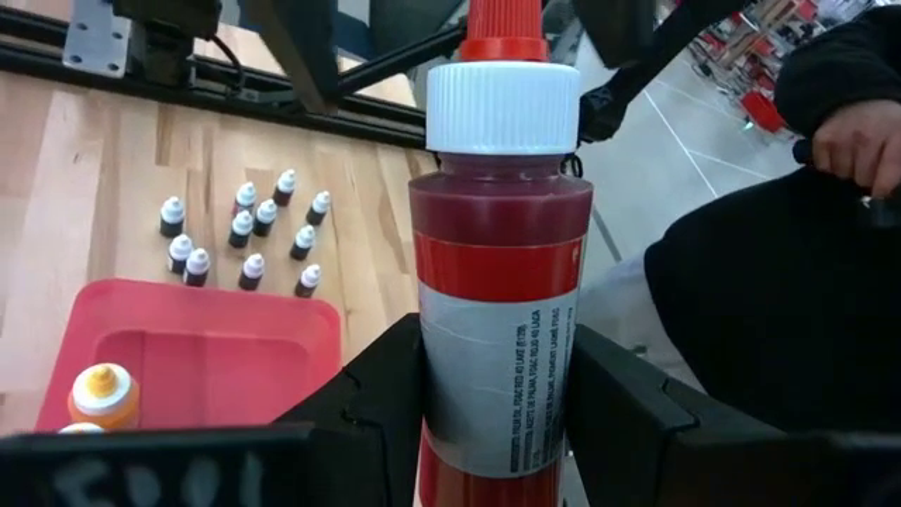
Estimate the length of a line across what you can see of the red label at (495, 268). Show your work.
Actual span ≈ 2.9 cm
Edges: (417, 266), (579, 271)
Span in the image = √((579 - 417)² + (271 - 266)²) = 162 px
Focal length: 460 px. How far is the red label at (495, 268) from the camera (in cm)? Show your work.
Distance from the camera = focal length × actual span / span in the image = 460 × 2.9 / 162 = 8.2 cm
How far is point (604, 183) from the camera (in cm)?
290.1
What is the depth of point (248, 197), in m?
0.459
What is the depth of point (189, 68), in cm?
52.1
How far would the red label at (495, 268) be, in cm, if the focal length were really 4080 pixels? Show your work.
Distance from the camera = focal length × actual span / span in the image = 4080 × 2.9 / 162 = 73.0 cm
